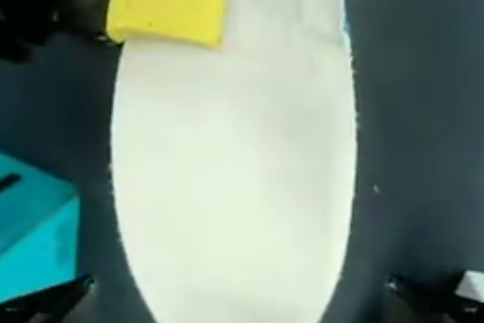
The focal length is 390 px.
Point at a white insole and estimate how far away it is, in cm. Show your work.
Position in the image: (234, 138)
Edge pixels: (117, 76), (351, 76)
Apparent size = 351 - 117 = 234 px
Real size ≈ 7.8 cm
Depth = focal length × real size / apparent size = 390 × 7.8 / 234 = 13.0 cm
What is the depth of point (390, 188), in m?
0.30
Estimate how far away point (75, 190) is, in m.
0.34
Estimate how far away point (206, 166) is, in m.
0.13
